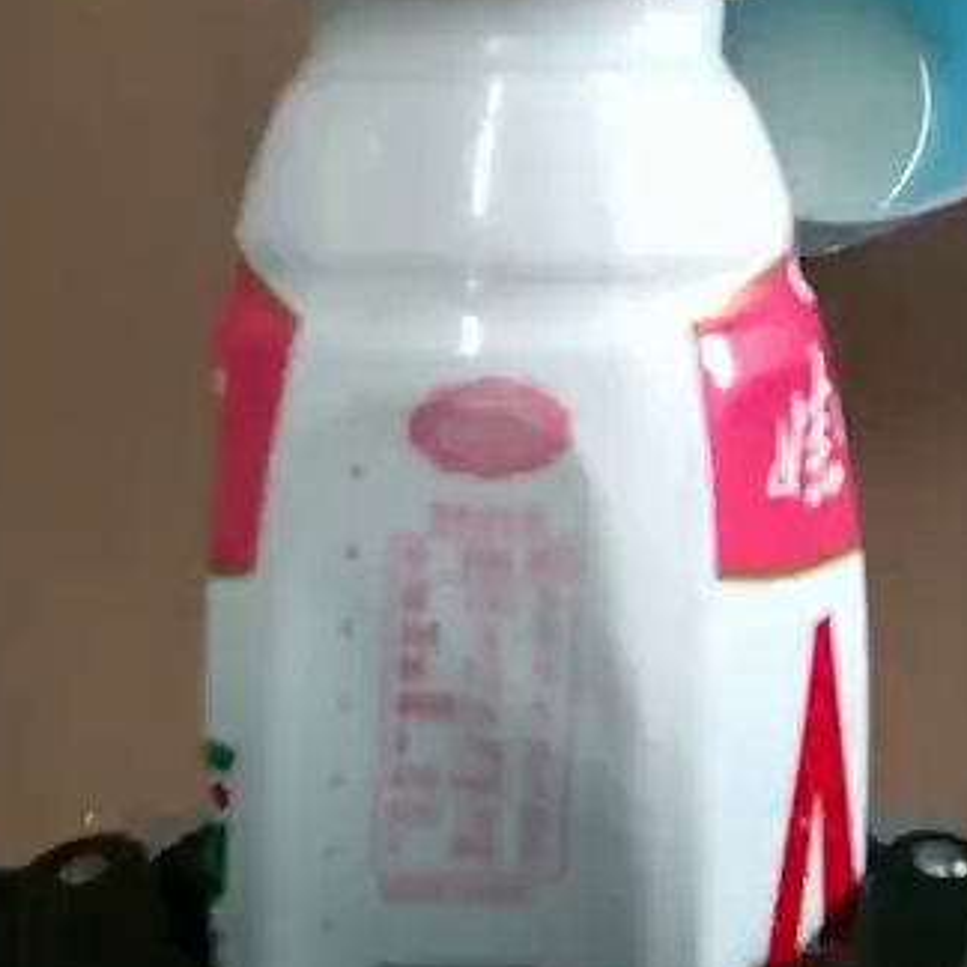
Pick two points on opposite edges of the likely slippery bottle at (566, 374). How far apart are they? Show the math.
True size ≈ 4.9 cm
Opposite edges: (219, 374), (831, 374)
Size in the image = 831 − 219 = 612 px
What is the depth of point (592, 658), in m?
0.08
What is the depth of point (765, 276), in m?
0.09
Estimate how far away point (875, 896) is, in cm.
10.0
